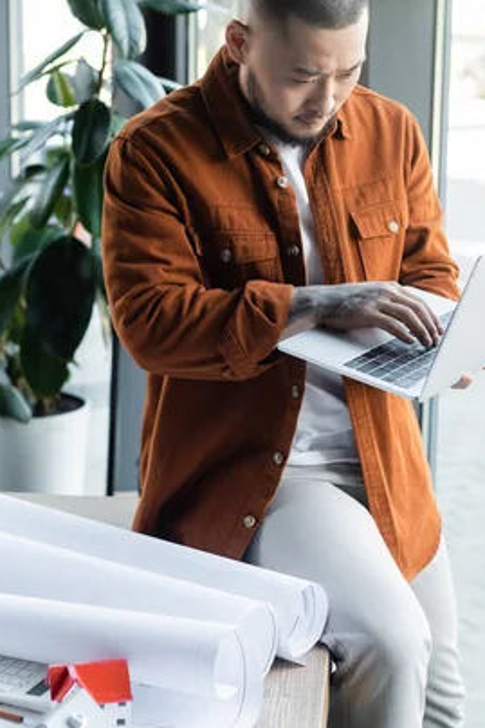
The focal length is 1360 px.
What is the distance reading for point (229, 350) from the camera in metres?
1.51

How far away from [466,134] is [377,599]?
3.29 feet

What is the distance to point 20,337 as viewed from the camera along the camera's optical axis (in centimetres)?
294

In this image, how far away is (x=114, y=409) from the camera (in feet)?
9.80

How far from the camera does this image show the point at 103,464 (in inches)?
140

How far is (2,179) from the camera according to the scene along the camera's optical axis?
12.0 ft

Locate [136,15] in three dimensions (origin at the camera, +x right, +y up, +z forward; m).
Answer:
(-0.20, 0.65, 2.50)

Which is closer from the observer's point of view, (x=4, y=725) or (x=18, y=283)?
(x=4, y=725)

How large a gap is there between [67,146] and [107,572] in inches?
61.3

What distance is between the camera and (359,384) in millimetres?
1609

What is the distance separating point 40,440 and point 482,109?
4.72 ft

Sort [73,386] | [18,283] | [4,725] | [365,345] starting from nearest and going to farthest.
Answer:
[4,725] < [365,345] < [18,283] < [73,386]

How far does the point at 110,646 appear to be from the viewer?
3.95 feet

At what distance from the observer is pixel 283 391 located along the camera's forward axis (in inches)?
62.9

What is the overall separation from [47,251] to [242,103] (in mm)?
1127

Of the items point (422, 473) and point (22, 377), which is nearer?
point (422, 473)

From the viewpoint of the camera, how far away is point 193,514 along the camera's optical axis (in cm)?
162

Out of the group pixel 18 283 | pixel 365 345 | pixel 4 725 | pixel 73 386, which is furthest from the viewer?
pixel 73 386

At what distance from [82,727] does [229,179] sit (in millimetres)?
750

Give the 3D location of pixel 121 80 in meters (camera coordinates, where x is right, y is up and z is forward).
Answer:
(-0.23, 0.53, 2.54)

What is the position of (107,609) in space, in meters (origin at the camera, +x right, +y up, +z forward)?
(-0.12, -0.22, 1.24)

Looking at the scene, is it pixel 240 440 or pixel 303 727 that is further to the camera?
pixel 240 440

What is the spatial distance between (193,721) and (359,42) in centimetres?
76
